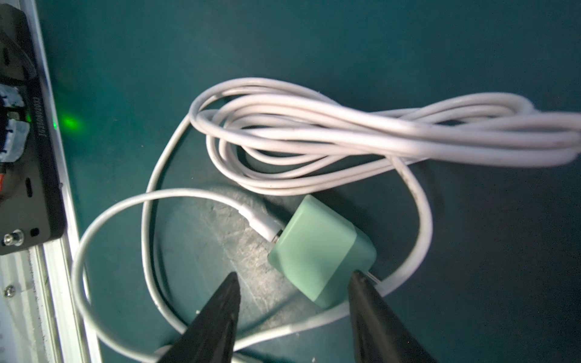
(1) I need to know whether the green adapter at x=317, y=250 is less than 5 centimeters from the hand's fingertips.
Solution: yes
